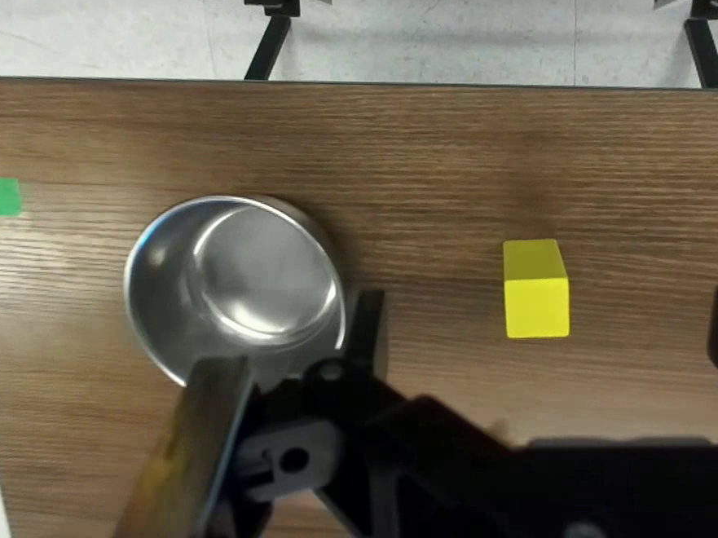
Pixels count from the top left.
* **width (the yellow block @ (532, 263)):** 29 mm
* **distance from camera to the yellow block @ (532, 263):** 297 mm
